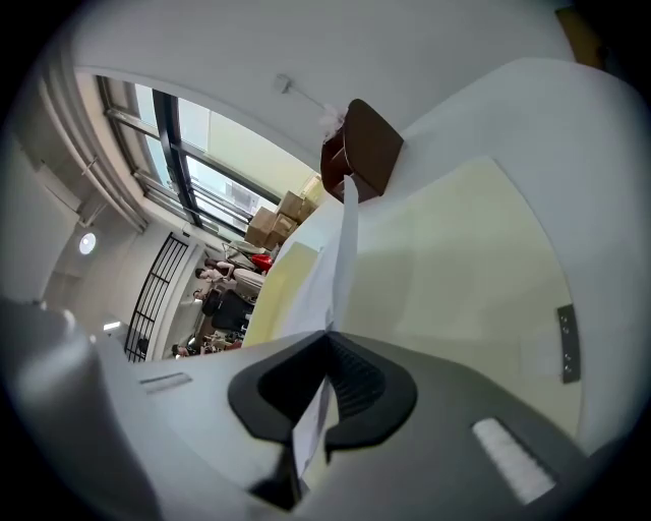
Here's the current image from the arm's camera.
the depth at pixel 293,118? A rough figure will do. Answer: I'd say 69 cm.
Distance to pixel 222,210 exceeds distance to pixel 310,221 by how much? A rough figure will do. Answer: Depth difference is 164 cm.
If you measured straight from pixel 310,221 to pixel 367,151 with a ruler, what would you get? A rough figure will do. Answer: Approximately 38 cm.
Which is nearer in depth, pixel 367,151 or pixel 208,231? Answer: Looks like pixel 367,151.
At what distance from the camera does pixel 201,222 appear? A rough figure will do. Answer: Approximately 304 cm.
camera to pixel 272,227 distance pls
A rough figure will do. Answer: 120 cm or so.
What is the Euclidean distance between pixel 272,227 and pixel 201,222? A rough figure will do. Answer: 324 cm
